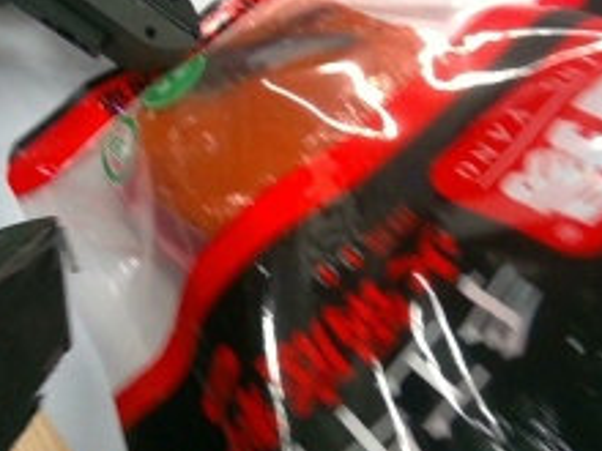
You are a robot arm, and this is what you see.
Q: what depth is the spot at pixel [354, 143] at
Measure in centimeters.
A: about 9.9 centimeters
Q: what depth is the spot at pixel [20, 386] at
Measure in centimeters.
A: about 7.3 centimeters
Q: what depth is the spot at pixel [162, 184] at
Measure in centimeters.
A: about 10.9 centimeters
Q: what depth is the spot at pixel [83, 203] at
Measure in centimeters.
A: about 13.4 centimeters
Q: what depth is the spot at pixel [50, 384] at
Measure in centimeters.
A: about 13.7 centimeters
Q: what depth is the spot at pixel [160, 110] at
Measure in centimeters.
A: about 11.8 centimeters
